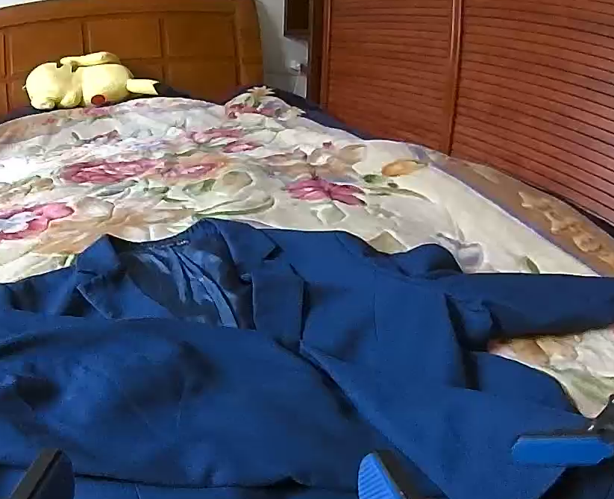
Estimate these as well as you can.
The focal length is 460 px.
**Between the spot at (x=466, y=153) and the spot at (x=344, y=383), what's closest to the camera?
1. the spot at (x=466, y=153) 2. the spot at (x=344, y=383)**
2. the spot at (x=344, y=383)

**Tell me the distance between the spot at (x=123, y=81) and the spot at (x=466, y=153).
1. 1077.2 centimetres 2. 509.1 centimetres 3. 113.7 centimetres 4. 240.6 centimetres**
3. 113.7 centimetres

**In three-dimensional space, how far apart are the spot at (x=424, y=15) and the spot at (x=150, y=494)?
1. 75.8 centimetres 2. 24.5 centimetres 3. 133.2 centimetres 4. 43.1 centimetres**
3. 133.2 centimetres

